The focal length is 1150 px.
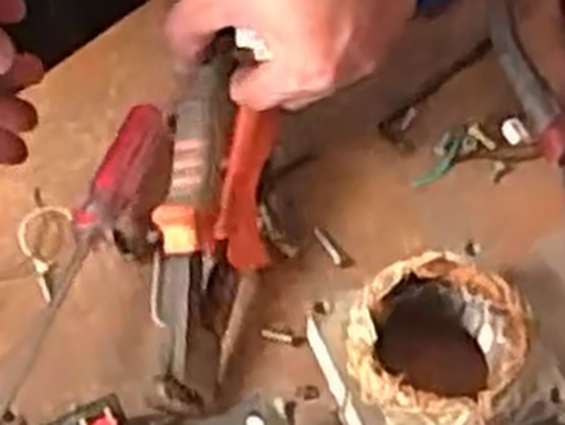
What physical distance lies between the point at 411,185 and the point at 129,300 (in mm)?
141

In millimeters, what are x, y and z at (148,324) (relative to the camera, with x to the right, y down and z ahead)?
(-60, 50, 514)

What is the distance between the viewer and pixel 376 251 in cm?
52.5

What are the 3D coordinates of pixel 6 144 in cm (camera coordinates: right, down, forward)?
(-11.1, -2.7, 45.8)

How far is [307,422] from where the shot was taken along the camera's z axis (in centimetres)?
49.1

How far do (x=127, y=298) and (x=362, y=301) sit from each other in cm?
12.0

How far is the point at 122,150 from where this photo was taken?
53.1 cm

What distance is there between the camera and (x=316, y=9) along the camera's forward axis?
0.432m

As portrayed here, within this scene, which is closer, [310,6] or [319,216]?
[310,6]

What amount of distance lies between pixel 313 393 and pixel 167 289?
0.268ft

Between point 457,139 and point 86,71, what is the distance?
19.1 centimetres

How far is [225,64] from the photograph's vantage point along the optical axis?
0.496m

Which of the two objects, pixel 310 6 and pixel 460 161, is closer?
pixel 310 6

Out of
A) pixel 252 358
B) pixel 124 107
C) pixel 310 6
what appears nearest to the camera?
pixel 310 6

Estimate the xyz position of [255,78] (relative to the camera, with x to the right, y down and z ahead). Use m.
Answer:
(-0.011, -0.056, 0.475)

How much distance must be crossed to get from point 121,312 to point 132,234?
0.125ft

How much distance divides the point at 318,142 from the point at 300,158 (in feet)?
0.039

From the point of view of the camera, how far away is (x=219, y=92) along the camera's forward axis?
0.494 m

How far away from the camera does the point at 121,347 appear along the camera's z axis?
1.673 ft

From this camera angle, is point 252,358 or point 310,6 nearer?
point 310,6

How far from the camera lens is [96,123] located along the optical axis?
572 millimetres

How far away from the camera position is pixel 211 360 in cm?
48.3

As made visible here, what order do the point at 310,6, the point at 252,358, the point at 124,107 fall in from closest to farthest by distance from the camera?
the point at 310,6 → the point at 252,358 → the point at 124,107
